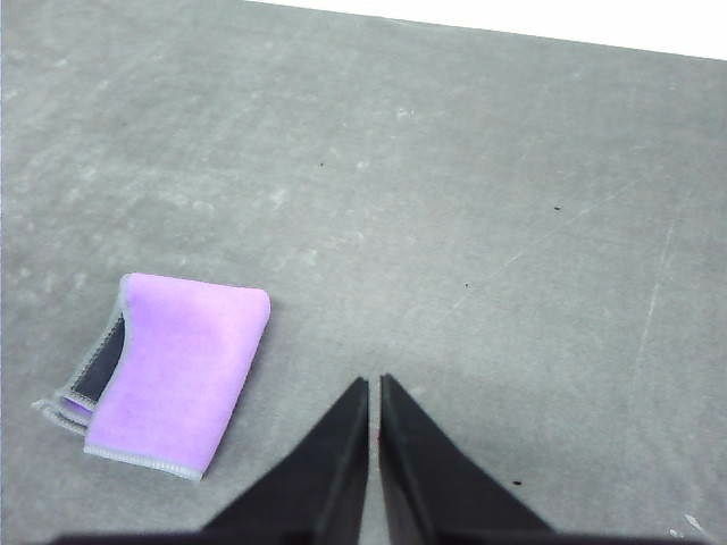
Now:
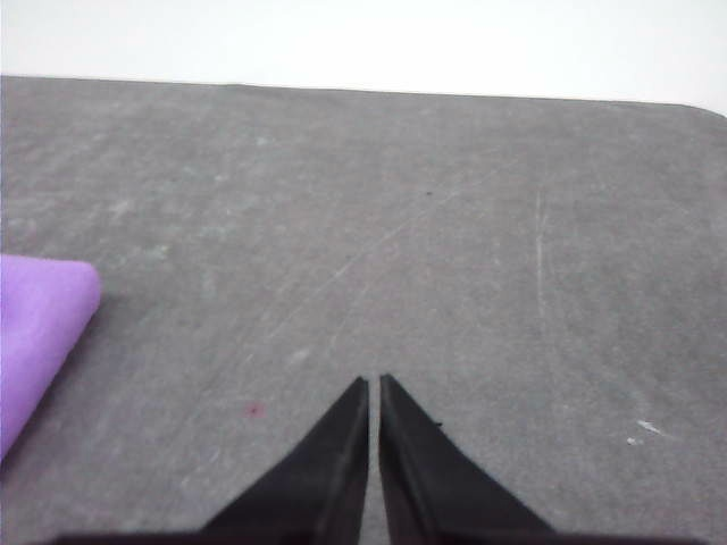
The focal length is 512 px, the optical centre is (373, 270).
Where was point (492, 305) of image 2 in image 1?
[589, 366]
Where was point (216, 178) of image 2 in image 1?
[358, 165]
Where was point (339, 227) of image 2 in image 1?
[463, 246]
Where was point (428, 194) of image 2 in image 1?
[556, 210]
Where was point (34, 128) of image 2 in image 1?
[200, 77]
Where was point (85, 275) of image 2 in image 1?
[261, 303]
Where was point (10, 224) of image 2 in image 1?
[194, 206]
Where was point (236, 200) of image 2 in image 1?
[375, 197]
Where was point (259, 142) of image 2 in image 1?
[399, 114]
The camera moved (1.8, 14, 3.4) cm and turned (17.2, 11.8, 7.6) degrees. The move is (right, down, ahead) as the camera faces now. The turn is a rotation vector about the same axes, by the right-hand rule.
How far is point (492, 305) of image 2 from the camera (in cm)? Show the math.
In image 1: (589, 366)
Lens distortion: small
With the camera's turn undone = (589, 366) rotated by (-17.2, -11.8, -7.6) degrees = (509, 502)
Parallax in y = 502 − 305 = 197 px
Pixels from centre = 502 − 270 = 232 px
Depth = (focal length × move down − pixels from centre × move ahead) / parallax = (512 × 14 − 232 × 3.4) / 197 = (7168 − 788.8) / 197 = 6379.2 / 197 = 32.4 cm
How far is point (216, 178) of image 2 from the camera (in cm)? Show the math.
In image 1: (358, 165)
Lens distortion: small
With the camera's turn undone = (358, 165) rotated by (-17.2, -11.8, -7.6) degrees = (247, 330)
Parallax in y = 330 − 178 = 152 px
Pixels from centre = 330 − 270 = 60 px
Depth = (focal length × move down − pixels from centre × move ahead) / parallax = (512 × 14 − 60 × 3.4) / 152 = (7168 − 204) / 152 = 6964 / 152 = 45.8 cm
